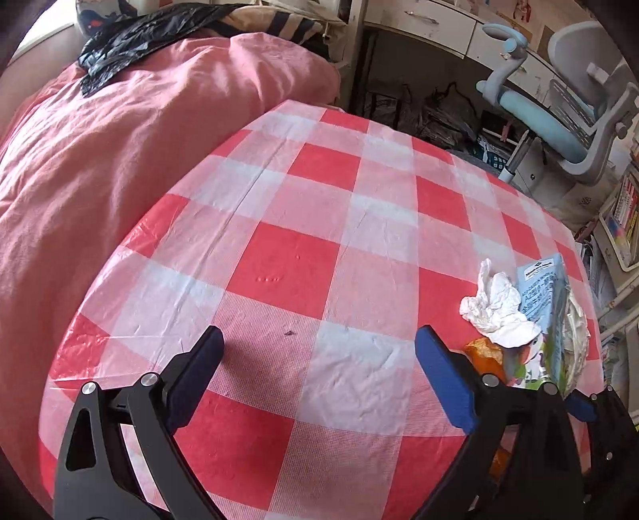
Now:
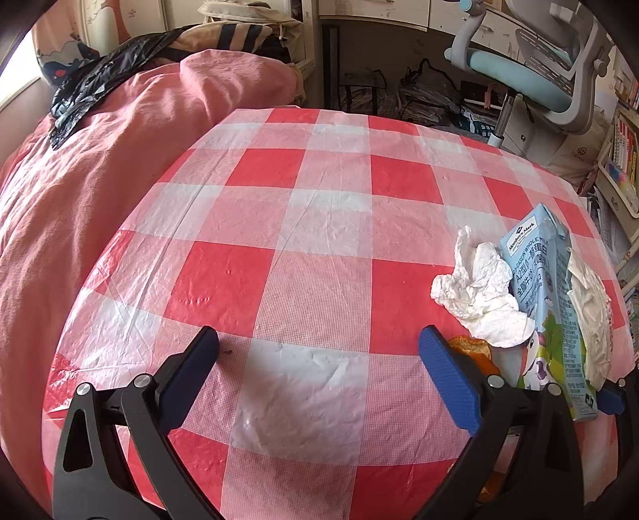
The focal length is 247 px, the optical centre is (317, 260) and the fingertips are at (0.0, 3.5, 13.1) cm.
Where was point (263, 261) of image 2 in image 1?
[330, 252]
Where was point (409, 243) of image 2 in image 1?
[445, 259]
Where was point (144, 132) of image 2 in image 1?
[200, 100]
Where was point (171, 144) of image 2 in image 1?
[224, 119]
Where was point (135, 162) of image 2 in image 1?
[189, 129]
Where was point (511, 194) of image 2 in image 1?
[522, 232]
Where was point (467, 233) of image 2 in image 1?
[487, 264]
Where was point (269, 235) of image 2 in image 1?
[334, 230]
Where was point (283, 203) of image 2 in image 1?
[344, 203]
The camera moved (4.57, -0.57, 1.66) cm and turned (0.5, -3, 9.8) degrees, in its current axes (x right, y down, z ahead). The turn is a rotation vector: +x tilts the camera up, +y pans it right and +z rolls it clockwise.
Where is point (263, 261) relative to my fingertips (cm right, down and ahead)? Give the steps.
Same point in image 1: (330, 252)
Lens distortion: small
Without the rotation = (330, 252) rotated by (-0.5, 3, -9.8) degrees = (342, 251)
Disparity in x = 342 - 263 = 79 px
Pixels from centre = 342 - 317 = 25 px
Depth = (focal length * move right - pixels from centre * move ahead) / disparity = (247 * 4.57 - 25 * 1.66) / 79 = (1128.79 - 41.5) / 79 = 1087.29 / 79 = 13.8 cm
Right of the camera = (x - centre x) * depth / focal length = (263 - 317) * 13.8 / 247 = -3.0 cm
Down from the camera = (y - centre y) * depth / focal length = (261 - 260) * 13.8 / 247 = 0.1 cm
Offset = (right, down, depth) - fingertips = (-3.0, 0.1, 13.8) - (0.0, 3.5, 13.1) = (-3.0, -3.4, 0.7) cm
Between the fingers? no
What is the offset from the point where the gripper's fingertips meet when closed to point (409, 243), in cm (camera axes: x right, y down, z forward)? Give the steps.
Same point in image 1: (445, 259)
Lens distortion: too large to triangulate
Estimated depth ~ 14.2 cm
Right of the camera ~ 5.6 cm
Down from the camera ~ -1.0 cm
Offset = (right, down, depth) - fingertips = (5.6, -1.0, 14.2) - (0.0, 3.5, 13.1) = (5.6, -4.5, 1.1) cm
Between the fingers? no
